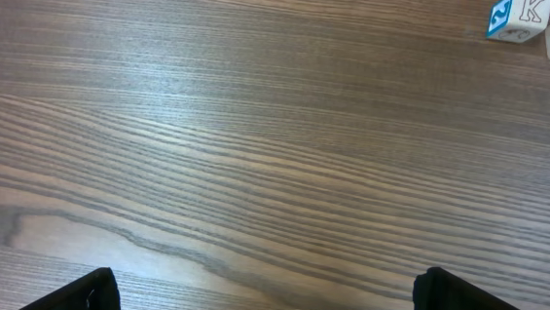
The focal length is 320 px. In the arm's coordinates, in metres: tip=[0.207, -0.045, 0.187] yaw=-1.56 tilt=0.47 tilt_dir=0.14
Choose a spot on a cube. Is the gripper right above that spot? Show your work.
Cube: at (520, 13)
Where the gripper would land: (284, 212)
Gap right in the image ~ 0.188 m
Gap up in the image ~ 0.165 m
Image right, in the arm's axes = (cos(yaw), sin(yaw)) = (cos(-1.56), sin(-1.56)) = (0.011, -1.000)
Image up, in the arm's axes = (-sin(yaw), cos(yaw)) = (1.000, 0.011)
Move = gap right * image right + gap up * image up = 0.188 * (0.011, -1.000) + 0.165 * (1.000, 0.011) = (0.167, -0.186) m
Goal = tip + move = (0.207, -0.045) + (0.167, -0.186) = (0.374, -0.231) m
Length of the move = sqrt(0.167**2 + (-0.186)**2) = 0.250 m
Lined up (within 0.02 m)? 0.250 >= 0.02, so no
